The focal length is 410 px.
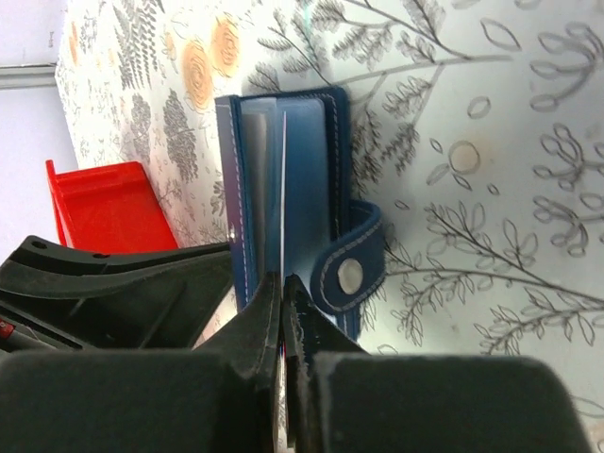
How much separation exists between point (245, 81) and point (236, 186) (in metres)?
0.073

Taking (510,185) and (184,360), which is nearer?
(184,360)

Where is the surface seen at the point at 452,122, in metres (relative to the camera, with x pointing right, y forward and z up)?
(0.042, 0.115, 0.029)

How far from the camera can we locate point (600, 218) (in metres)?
0.092

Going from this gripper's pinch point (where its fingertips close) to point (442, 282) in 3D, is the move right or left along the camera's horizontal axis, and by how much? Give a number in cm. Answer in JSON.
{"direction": "right", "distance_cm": 5.1}

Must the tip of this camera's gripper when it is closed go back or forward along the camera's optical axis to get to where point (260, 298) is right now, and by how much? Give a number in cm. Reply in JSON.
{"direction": "back", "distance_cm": 3.7}

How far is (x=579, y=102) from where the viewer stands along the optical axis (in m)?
0.090

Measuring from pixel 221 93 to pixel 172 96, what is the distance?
0.248 feet

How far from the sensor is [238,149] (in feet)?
0.462

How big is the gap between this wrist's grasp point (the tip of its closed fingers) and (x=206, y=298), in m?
0.093

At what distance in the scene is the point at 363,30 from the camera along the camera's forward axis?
0.433ft

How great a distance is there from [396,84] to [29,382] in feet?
0.400

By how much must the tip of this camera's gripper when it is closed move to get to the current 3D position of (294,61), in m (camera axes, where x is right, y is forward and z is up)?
(0.004, 0.014, 0.086)

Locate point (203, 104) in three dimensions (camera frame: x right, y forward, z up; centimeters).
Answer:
(-5.8, 23.9, 7.2)

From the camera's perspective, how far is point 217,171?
0.810 feet

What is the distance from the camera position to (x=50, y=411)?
0.029m

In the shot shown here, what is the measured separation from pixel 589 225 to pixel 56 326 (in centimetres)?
21.3

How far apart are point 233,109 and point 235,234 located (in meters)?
0.047

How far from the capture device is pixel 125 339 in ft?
0.695

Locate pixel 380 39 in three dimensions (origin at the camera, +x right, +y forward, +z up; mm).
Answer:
(24, 127, 58)

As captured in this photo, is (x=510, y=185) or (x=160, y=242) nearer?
(x=510, y=185)

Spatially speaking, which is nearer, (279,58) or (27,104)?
(279,58)

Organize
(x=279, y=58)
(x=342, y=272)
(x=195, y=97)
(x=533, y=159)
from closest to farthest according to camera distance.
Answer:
(x=533, y=159), (x=342, y=272), (x=279, y=58), (x=195, y=97)

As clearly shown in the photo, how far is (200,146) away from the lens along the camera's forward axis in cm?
25.7

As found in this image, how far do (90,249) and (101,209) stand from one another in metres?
0.039

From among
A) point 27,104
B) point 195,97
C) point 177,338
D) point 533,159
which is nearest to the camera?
point 533,159

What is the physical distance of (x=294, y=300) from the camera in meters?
0.111
